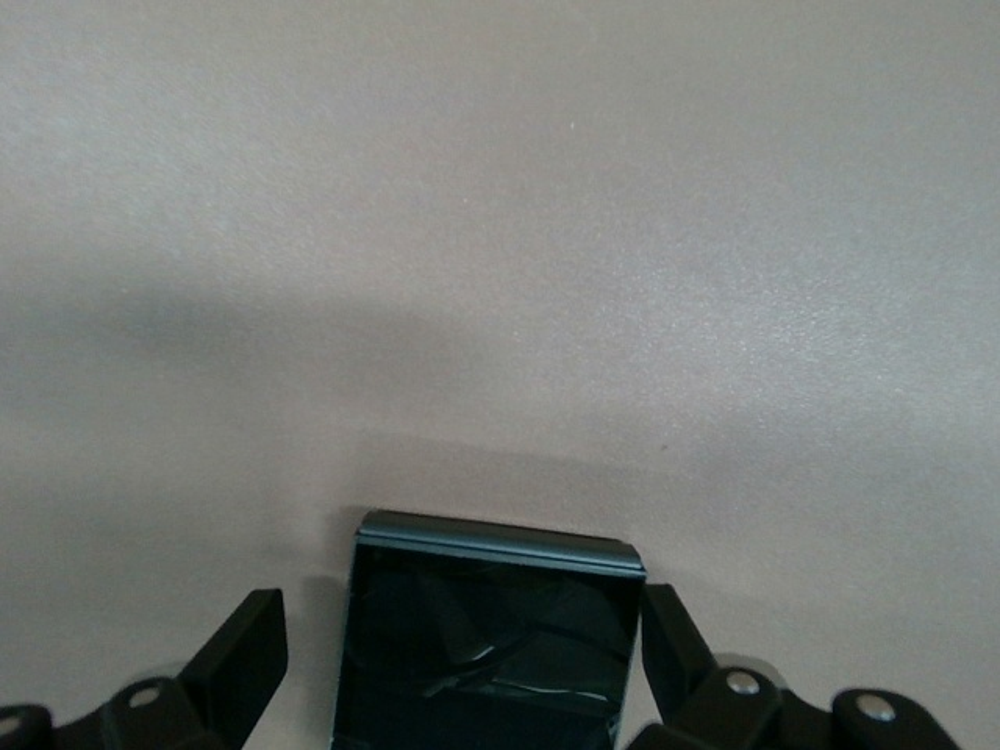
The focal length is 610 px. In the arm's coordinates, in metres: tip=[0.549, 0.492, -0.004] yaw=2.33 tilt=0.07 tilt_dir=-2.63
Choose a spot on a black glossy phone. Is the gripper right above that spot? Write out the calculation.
Black glossy phone: pixel (485, 641)
Where the gripper would land: (464, 597)
Error right in the picture: about 0.006 m
Error up in the picture: about 0.000 m
Picture right, in the arm's axes = (cos(yaw), sin(yaw)) = (cos(2.33), sin(2.33)) = (-0.688, 0.725)
Picture up, in the arm's axes = (-sin(yaw), cos(yaw)) = (-0.725, -0.688)
Move = error right * picture right + error up * picture up = 0.006 * (-0.688, 0.725) + 0.000 * (-0.725, -0.688) = (-0.004, 0.004) m
New position = tip + move = (0.549, 0.492) + (-0.004, 0.004) = (0.545, 0.496) m
Distance to move = sqrt((-0.004)^2 + 0.004^2) = 0.006 m
Lined up (within 0.02 m)? 0.006 < 0.02, so yes
